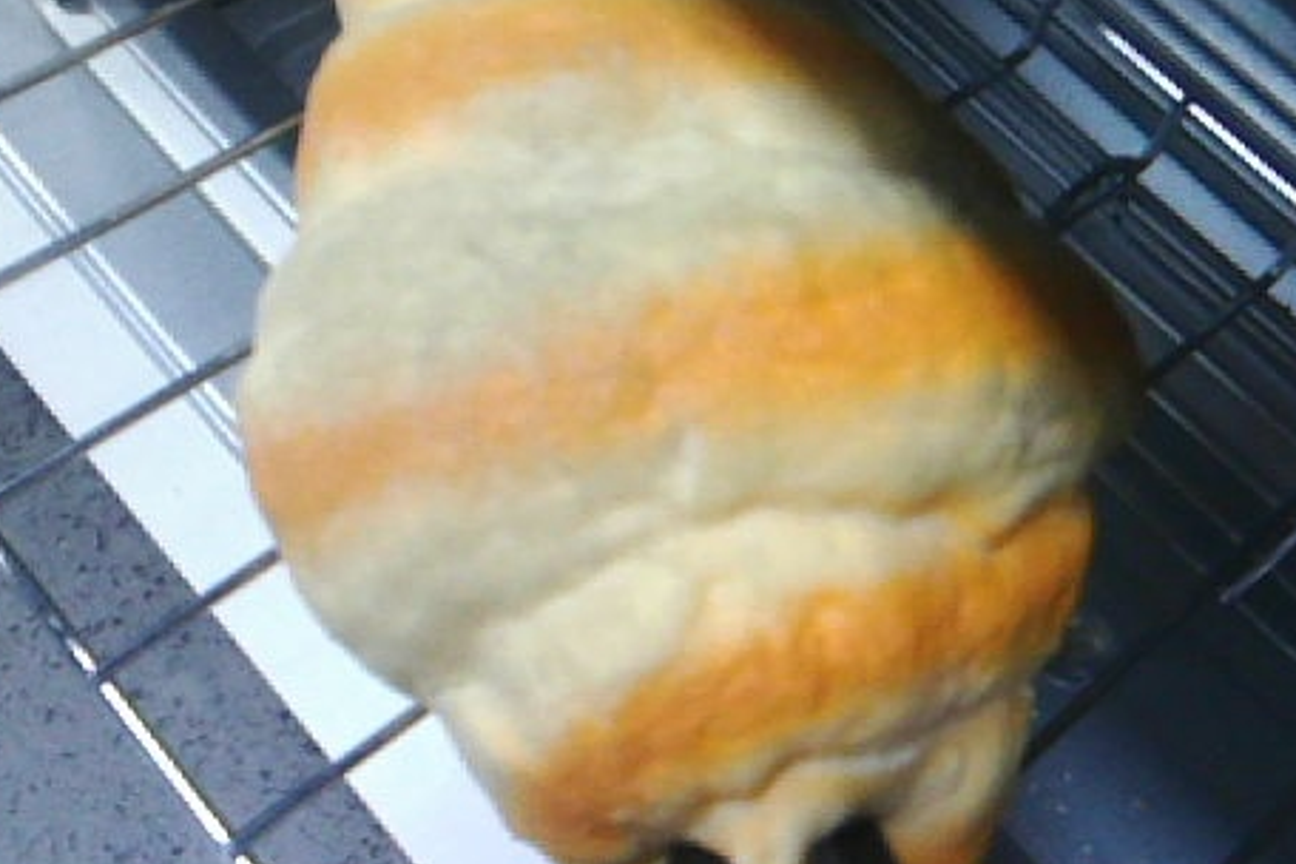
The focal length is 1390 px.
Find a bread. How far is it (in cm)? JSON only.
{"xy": [677, 399], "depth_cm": 10.9}
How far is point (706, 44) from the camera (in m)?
0.125
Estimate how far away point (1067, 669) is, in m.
0.223
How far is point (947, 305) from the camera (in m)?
0.115
